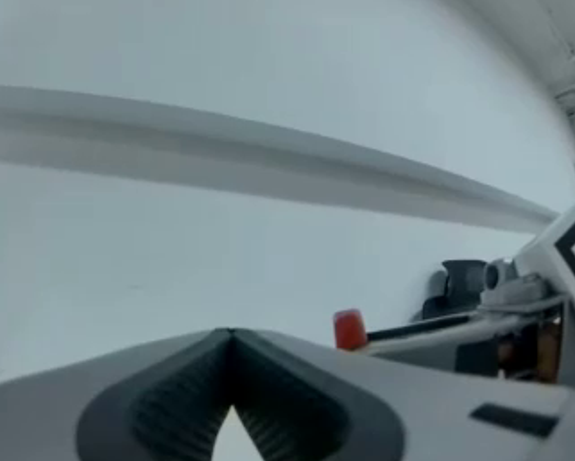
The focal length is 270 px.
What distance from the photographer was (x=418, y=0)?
3.817ft

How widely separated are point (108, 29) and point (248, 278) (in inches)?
30.26

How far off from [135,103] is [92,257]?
15.54 inches

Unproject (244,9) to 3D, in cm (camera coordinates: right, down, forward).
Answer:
(-10.7, -66.7, 65.4)

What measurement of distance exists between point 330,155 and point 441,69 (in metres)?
0.817

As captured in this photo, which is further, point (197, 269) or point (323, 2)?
point (323, 2)

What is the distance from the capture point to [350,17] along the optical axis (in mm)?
857

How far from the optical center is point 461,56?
1.239m

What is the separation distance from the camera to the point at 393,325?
96.7 cm

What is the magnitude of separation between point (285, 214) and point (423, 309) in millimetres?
628

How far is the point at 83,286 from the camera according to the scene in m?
0.543

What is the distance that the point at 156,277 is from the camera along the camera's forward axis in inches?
24.78

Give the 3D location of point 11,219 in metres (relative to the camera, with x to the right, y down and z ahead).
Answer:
(-0.680, -0.006, 0.464)

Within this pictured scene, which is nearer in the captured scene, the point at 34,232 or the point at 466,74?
the point at 34,232

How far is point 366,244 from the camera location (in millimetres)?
938

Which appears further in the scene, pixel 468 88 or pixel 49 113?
pixel 468 88

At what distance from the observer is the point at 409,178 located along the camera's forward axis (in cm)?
107.0

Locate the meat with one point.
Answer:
(350, 329)
